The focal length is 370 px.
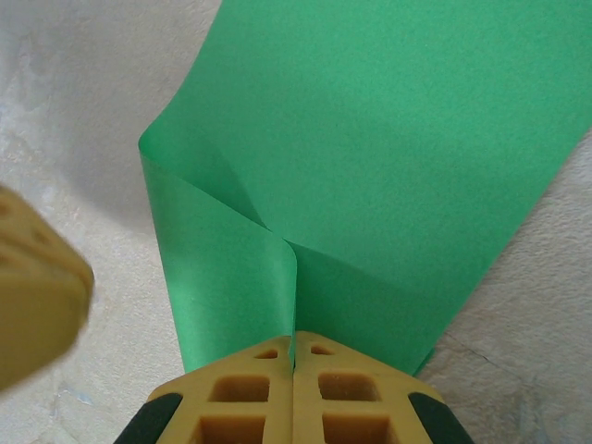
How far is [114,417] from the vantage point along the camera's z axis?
13.0cm

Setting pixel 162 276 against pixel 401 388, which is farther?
pixel 162 276

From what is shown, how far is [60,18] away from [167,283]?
11.7cm

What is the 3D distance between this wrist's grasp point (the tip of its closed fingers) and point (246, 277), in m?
0.02

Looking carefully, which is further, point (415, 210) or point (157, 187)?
point (157, 187)

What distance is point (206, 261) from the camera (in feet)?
0.34

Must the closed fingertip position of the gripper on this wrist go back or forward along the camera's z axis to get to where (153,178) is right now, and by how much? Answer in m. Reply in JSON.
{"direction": "forward", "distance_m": 0.021}

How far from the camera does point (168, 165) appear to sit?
0.12 m

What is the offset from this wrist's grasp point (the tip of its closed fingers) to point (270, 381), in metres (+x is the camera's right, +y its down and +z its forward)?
(-0.005, -0.003, -0.025)

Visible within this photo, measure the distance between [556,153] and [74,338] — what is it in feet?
0.33

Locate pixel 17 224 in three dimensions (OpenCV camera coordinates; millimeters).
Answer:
(-58, 1, 75)

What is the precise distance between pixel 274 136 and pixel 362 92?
0.084ft

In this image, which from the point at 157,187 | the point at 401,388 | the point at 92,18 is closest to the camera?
the point at 401,388

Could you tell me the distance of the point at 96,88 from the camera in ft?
0.44

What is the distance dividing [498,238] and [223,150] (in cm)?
7.4

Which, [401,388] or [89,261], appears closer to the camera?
[401,388]

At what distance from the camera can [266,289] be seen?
3.83 inches

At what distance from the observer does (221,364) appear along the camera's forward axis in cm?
7.4

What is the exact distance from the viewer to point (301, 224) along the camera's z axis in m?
0.09

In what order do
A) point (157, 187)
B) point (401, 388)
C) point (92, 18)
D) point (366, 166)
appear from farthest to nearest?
point (92, 18)
point (157, 187)
point (366, 166)
point (401, 388)

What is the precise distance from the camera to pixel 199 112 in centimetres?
11.0

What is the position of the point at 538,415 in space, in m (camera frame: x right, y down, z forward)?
(0.049, 0.039, 0.072)

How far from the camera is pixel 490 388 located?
7.5cm

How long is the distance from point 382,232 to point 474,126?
0.098ft

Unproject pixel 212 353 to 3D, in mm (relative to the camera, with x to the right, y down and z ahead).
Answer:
(-23, 38, 104)

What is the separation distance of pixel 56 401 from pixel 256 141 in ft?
0.45

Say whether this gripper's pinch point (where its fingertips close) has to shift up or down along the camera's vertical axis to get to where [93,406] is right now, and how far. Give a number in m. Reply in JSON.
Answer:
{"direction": "down", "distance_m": 0.036}
